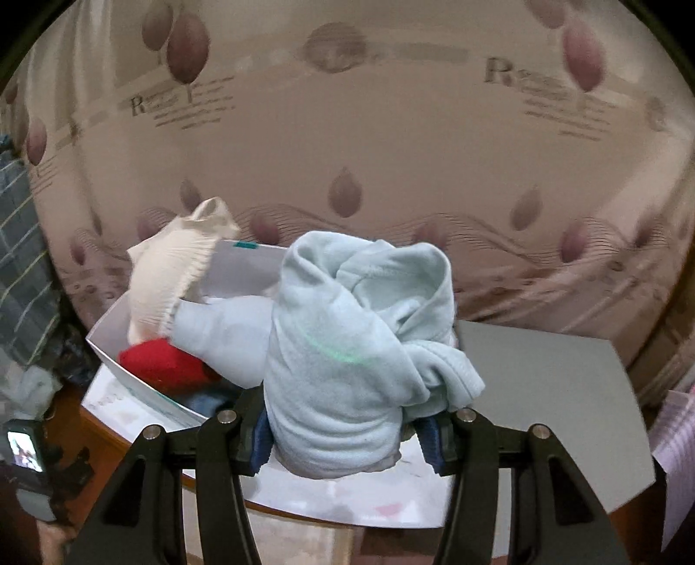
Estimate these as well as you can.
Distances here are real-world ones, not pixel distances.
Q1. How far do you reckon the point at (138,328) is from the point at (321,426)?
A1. 25.8cm.

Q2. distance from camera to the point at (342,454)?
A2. 7.5cm.

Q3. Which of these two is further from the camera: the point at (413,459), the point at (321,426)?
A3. The point at (413,459).

